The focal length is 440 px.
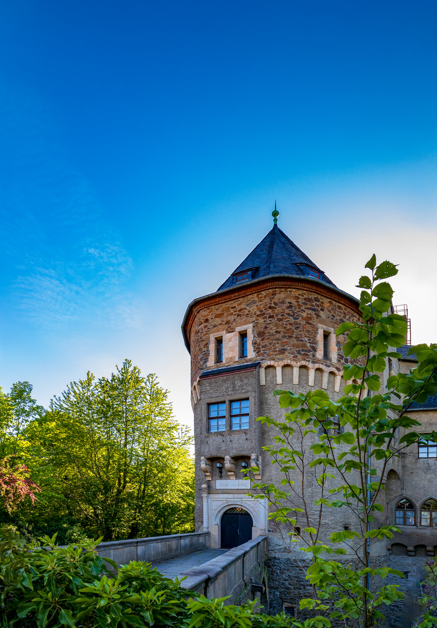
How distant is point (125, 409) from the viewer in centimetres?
2259

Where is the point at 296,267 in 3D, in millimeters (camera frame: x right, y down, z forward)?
(3077, -1841, 17438)

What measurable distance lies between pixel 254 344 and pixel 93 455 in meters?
11.1

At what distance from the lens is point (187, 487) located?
84.8ft

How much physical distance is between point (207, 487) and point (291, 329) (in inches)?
255

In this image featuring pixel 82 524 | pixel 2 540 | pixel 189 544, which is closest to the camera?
pixel 2 540

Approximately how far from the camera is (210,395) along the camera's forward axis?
16.3 m

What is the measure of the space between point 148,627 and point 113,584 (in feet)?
0.94

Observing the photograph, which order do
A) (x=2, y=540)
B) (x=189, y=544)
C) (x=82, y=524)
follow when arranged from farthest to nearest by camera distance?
(x=82, y=524) > (x=189, y=544) > (x=2, y=540)

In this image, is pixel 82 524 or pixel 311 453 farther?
pixel 82 524

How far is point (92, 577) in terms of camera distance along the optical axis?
255 cm

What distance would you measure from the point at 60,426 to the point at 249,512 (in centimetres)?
1176

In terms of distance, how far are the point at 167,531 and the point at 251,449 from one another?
12710 millimetres

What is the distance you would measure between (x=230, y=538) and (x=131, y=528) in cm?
827

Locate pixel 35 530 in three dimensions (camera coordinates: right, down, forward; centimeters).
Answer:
(-798, 944, 1888)

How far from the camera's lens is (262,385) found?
15.5 meters

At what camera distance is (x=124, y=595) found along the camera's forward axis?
2.37 metres

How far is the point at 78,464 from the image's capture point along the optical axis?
21.5 m

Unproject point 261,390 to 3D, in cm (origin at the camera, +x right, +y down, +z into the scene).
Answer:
(150, 271, 1543)

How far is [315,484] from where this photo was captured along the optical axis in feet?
46.2

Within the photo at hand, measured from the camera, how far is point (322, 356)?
15.9m

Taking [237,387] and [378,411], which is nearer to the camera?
[378,411]

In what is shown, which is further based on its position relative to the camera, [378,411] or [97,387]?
[97,387]
